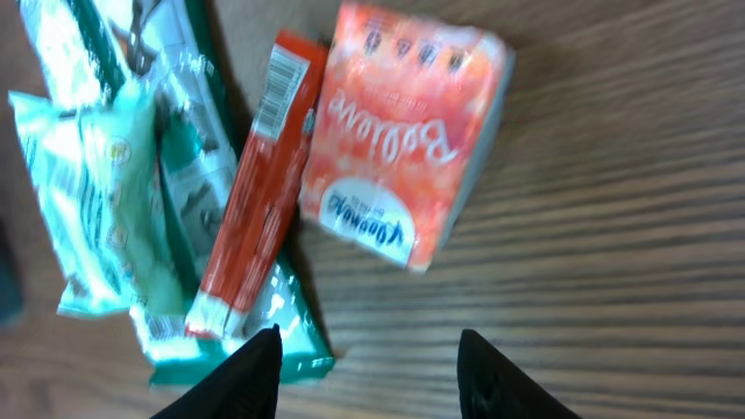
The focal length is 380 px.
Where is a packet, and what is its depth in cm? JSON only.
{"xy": [417, 71], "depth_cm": 10.7}
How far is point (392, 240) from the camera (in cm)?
12.6
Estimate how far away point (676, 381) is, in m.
0.121
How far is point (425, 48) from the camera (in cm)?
10.5
